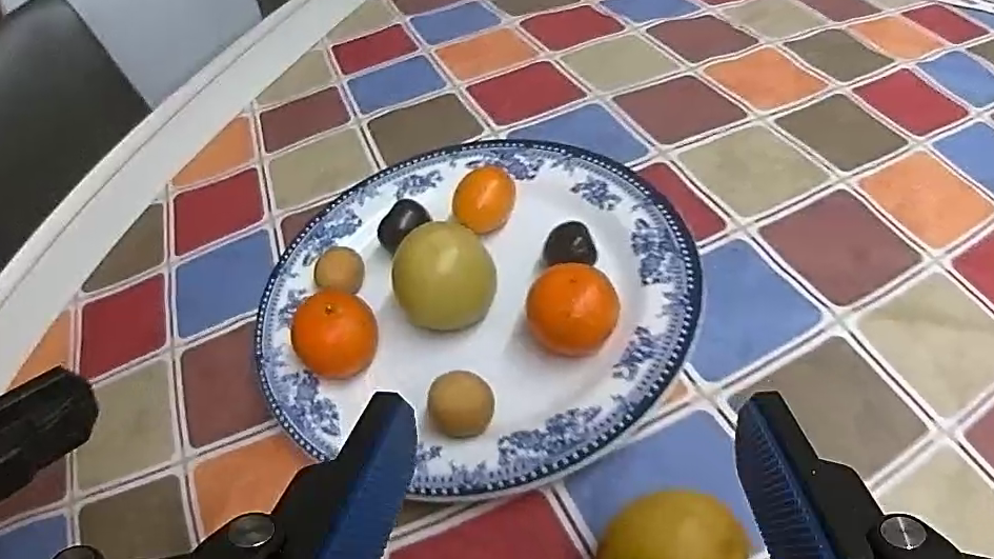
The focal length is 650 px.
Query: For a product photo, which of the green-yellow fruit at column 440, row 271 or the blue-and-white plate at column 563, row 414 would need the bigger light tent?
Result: the blue-and-white plate
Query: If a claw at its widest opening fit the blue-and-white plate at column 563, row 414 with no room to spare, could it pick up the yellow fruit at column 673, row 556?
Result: yes
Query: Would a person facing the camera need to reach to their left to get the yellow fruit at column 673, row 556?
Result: yes
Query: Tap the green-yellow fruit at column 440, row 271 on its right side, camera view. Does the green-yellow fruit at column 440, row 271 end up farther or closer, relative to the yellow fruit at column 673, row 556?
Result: farther
